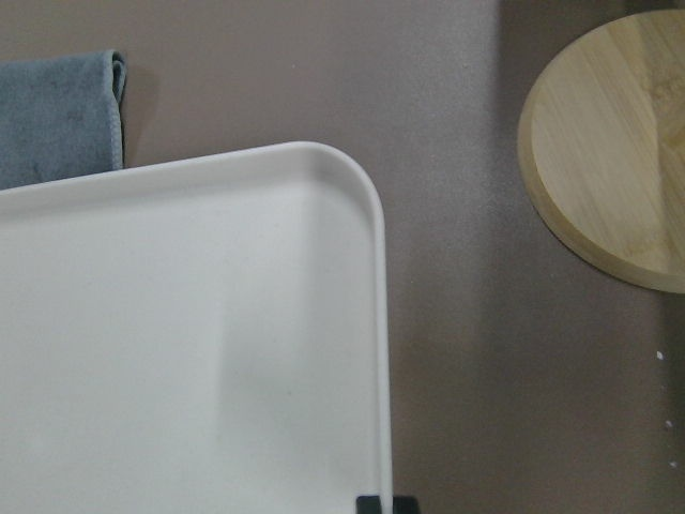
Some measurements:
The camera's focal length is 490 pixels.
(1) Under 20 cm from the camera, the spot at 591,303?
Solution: Nope.
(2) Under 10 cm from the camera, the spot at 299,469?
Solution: Nope.
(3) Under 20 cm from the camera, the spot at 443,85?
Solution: Nope.
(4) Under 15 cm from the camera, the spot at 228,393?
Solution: Nope.
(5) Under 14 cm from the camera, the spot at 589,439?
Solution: Nope.
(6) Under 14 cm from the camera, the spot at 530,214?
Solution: Nope.
